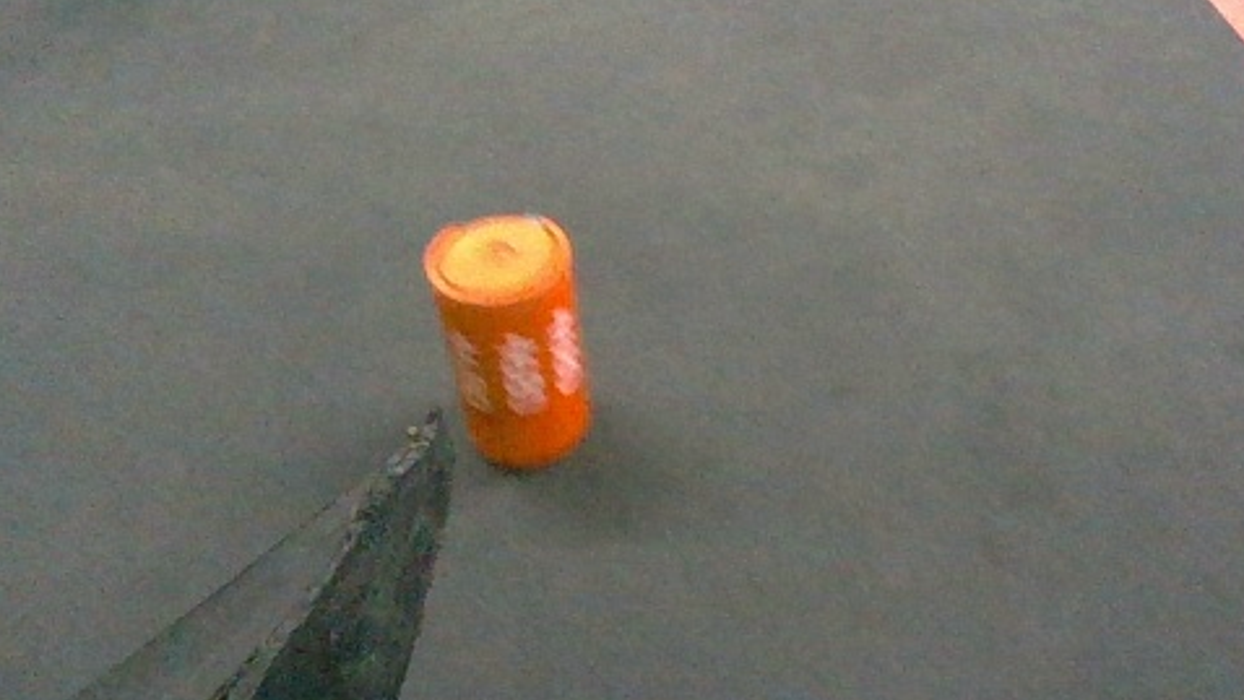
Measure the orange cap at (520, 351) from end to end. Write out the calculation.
Actual span ≈ 8.9 cm
Opposite edges: (487, 216), (549, 463)
Span in the image = √((549 − 487)² + (463 − 216)²) = 255 px
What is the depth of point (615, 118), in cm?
56.6
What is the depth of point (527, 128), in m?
0.55
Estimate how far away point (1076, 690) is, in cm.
30.7
